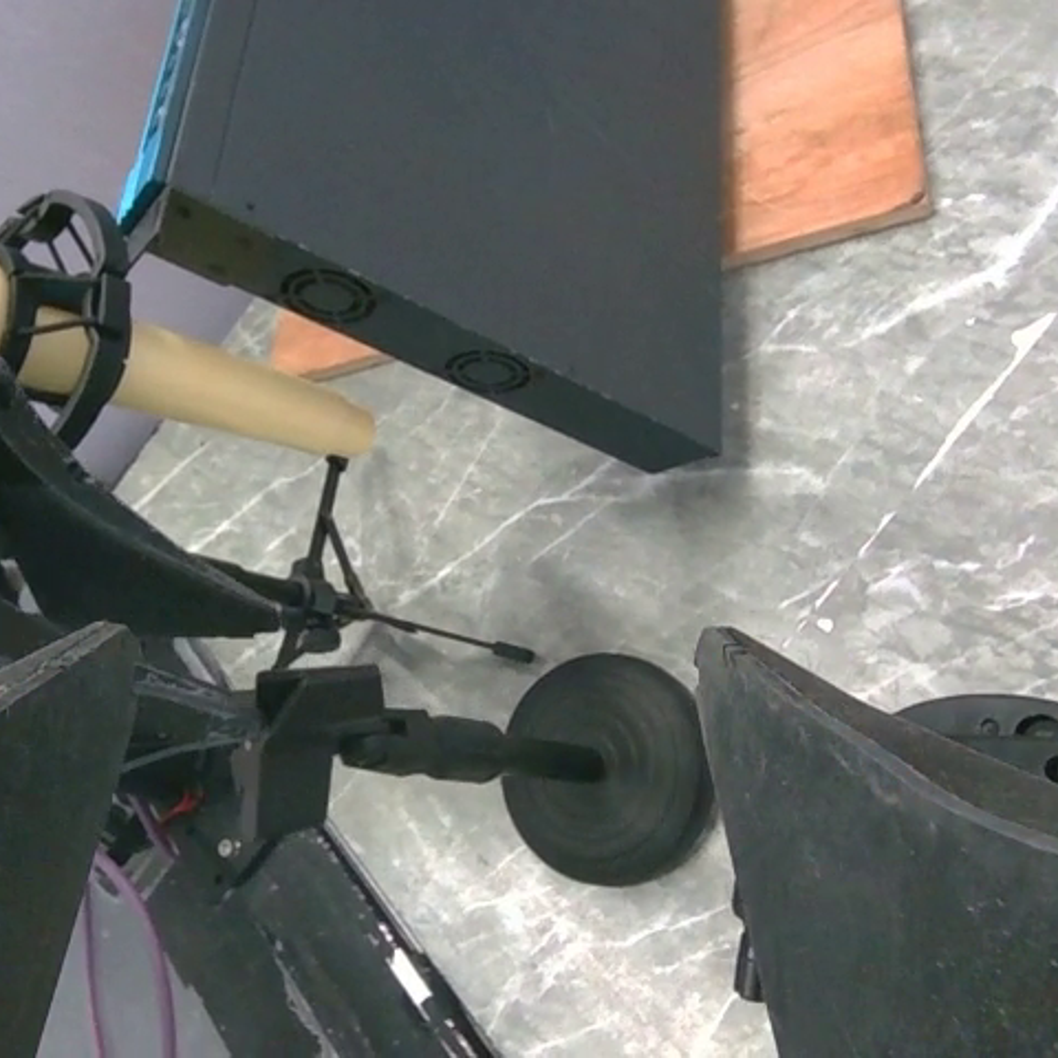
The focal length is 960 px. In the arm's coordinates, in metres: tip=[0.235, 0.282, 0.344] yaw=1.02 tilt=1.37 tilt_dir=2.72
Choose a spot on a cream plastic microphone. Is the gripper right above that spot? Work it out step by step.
Cream plastic microphone: at (199, 386)
Where the gripper would land: (859, 868)
Error right in the image ≈ -0.162 m
Error up in the image ≈ 0.161 m
Image right, in the arm's axes = (cos(yaw), sin(yaw)) = (cos(1.02), sin(1.02)) = (0.523, 0.852)
Image up, in the arm's axes = (-sin(yaw), cos(yaw)) = (-0.852, 0.523)
Move = error right × image right + error up × image up = -0.162 × (0.523, 0.852) + 0.161 × (-0.852, 0.523) = (-0.222, -0.054) m
Goal = tip + move = (0.235, 0.282) + (-0.222, -0.054) = (0.013, 0.228) m
Length of the move = √((-0.222)² + (-0.054)²) = 0.228 m
Lined up (within 0.02 m)? 0.228 ≥ 0.02, so no
